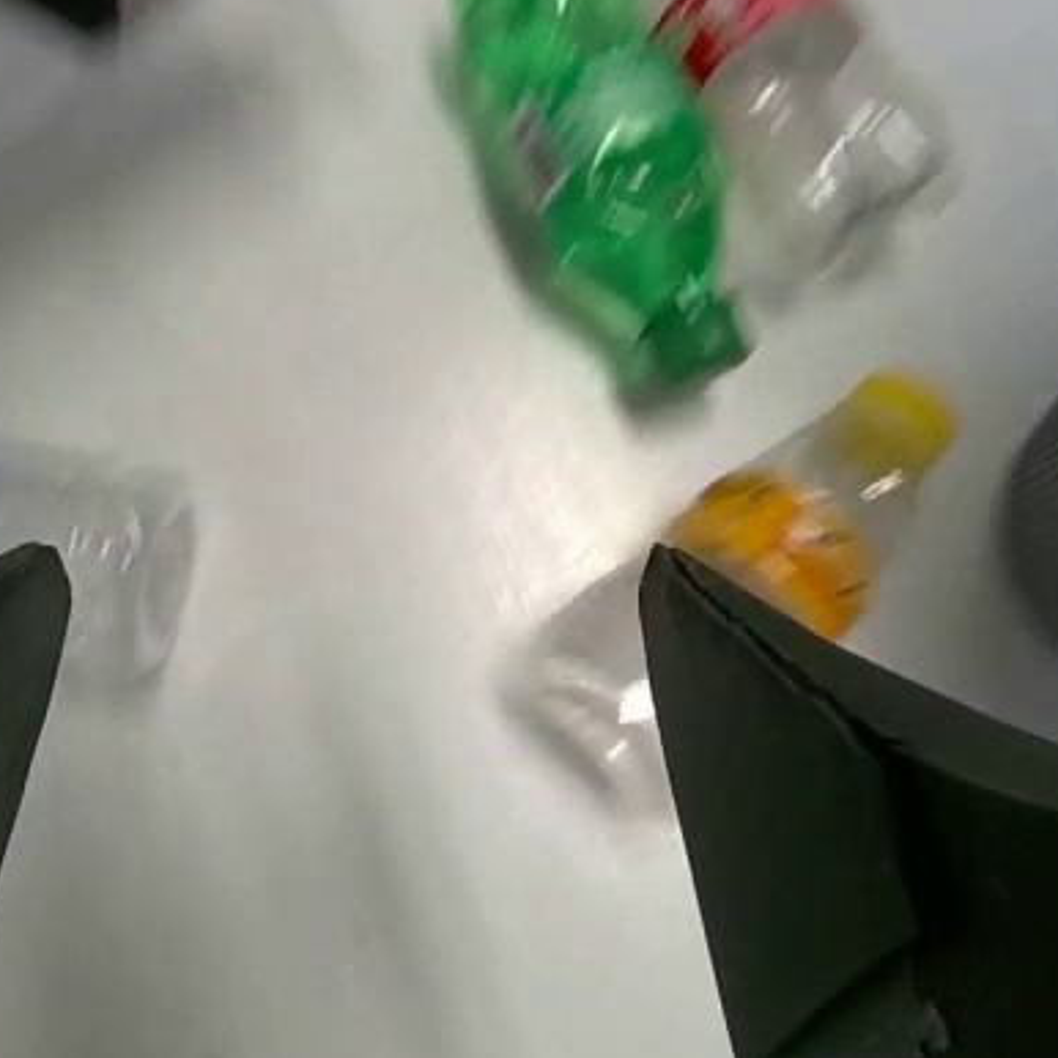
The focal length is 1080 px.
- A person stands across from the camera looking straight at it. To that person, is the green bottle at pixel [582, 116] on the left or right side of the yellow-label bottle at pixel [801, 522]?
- Right.
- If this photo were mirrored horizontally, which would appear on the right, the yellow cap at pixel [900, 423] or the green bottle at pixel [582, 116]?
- The green bottle.
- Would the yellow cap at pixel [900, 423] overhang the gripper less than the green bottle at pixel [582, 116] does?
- Yes.
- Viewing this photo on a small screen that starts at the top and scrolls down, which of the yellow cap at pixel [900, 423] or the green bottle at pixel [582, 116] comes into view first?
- The green bottle.
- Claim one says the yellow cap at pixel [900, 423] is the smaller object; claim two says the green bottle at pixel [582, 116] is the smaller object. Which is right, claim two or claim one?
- Claim one.
